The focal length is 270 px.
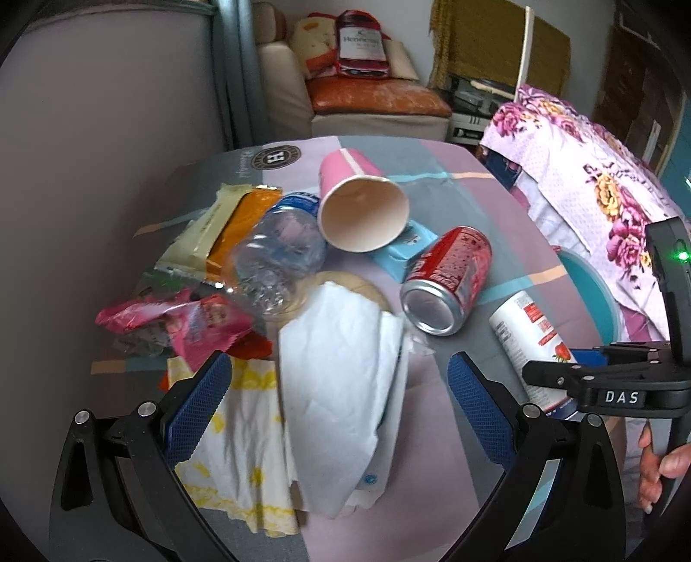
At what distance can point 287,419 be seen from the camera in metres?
0.139

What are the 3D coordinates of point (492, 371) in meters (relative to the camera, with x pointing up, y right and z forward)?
(-0.079, 0.136, 0.196)

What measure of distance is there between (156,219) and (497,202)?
50.4 centimetres

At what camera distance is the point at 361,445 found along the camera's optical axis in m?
0.128

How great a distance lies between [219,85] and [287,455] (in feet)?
3.768

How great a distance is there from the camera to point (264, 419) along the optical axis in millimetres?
157

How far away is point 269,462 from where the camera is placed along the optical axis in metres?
0.141

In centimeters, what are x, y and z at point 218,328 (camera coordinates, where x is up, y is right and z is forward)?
(-2.8, -7.3, 14.8)

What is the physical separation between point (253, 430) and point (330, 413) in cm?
5.8

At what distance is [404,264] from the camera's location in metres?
0.228

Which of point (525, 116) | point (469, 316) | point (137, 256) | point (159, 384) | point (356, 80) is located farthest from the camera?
point (356, 80)

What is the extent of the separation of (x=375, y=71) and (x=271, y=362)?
4.550ft

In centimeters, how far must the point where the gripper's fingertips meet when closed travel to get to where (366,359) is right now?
2.8

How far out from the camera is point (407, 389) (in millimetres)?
191

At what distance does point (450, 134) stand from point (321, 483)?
164.6 centimetres

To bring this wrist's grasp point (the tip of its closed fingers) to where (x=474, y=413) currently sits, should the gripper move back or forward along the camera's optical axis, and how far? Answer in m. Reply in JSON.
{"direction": "back", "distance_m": 0.051}

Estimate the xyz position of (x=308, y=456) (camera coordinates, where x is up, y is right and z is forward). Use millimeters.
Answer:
(-95, -16, 122)

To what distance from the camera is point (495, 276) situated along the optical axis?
0.256 metres

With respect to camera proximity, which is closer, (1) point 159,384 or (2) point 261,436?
(2) point 261,436

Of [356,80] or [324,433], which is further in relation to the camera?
[356,80]

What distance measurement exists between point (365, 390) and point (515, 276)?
0.227 m

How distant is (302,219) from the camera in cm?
20.1

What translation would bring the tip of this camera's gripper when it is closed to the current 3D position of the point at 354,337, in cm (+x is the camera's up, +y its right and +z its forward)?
(0.2, 1.0, 2.5)

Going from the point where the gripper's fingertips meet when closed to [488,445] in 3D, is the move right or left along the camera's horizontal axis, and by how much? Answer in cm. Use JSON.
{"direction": "right", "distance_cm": 5.0}

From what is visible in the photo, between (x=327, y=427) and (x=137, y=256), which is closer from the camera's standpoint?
(x=327, y=427)

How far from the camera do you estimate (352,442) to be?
12.8cm

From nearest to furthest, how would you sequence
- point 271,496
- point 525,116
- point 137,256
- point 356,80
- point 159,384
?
point 271,496, point 159,384, point 137,256, point 525,116, point 356,80
